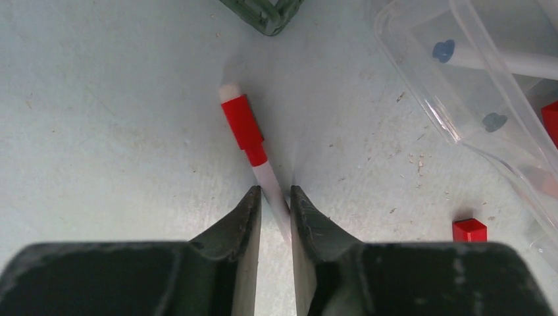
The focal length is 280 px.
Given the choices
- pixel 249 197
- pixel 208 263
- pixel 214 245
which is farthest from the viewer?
pixel 249 197

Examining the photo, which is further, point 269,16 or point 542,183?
point 542,183

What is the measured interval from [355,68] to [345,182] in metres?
0.059

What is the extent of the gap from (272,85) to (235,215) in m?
0.068

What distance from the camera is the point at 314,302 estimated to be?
60 mm

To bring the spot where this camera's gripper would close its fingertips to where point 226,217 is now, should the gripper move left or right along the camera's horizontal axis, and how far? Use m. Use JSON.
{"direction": "left", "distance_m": 0.017}

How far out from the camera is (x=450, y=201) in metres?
0.159

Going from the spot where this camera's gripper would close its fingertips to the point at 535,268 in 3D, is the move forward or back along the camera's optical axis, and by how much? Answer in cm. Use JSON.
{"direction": "forward", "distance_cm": 2.5}

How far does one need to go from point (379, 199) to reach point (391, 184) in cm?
1.1

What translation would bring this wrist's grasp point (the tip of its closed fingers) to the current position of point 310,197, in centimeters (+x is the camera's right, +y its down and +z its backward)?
(1.8, 0.4, -0.5)

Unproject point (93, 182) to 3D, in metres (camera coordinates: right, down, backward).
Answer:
(-0.097, 0.012, -0.146)

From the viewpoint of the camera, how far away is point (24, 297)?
31mm

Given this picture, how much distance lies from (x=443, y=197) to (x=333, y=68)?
96 millimetres

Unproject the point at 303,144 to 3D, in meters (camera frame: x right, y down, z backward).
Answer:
(0.012, -0.007, -0.147)

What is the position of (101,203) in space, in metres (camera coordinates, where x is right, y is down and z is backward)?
(-0.095, 0.024, -0.150)

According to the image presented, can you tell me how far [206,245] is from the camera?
75mm

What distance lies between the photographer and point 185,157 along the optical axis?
14.5 centimetres

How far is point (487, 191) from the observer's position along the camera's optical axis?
0.521ft

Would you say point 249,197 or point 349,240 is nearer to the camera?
point 349,240

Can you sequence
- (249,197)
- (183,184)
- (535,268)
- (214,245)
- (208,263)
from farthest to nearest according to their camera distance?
(535,268) > (183,184) > (249,197) > (214,245) > (208,263)

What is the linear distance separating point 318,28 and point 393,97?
0.051m

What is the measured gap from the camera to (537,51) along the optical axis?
13.8 centimetres

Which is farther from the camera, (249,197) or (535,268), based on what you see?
(535,268)

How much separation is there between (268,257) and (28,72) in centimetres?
15.1

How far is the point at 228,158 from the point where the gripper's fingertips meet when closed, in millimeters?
31

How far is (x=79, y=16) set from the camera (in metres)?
0.126

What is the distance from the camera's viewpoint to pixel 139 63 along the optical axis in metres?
0.132
